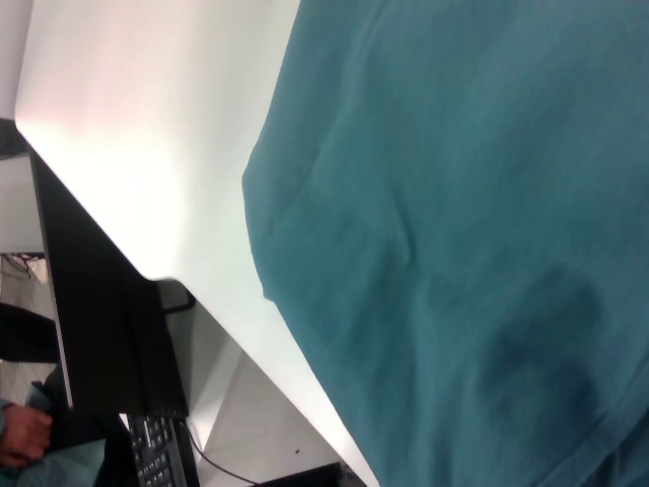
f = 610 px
farther one between the spot at x=114, y=49 and the spot at x=67, y=259 ... the spot at x=67, y=259
line length the spot at x=262, y=27 to the spot at x=194, y=248 ... 6.3 inches
measured depth of the spot at x=86, y=318 ... 27.7 inches
the spot at x=311, y=293 range from camera ... 11.2 inches
the spot at x=194, y=248 depth from viewpoint ... 17.6 inches
range to the spot at x=369, y=306 ... 10.4 inches
